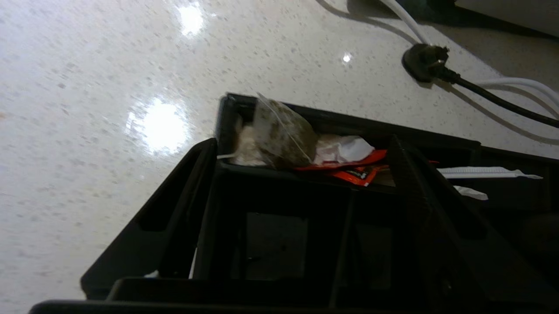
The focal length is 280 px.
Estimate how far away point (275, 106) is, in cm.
14.3
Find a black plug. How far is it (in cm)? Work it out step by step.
Pixel: (426, 57)
Endpoints: (402, 59), (444, 66)
Size in pixels = √((444 − 402)² + (66 − 59)²) = 43 px
Real size ≈ 4.0 cm
Depth = focal length × real size / size in pixels = 280 × 4.0 / 43 = 26.0 cm
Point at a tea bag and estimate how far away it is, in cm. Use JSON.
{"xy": [286, 136], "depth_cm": 14.1}
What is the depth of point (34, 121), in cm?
21.0
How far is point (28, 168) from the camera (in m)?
0.20
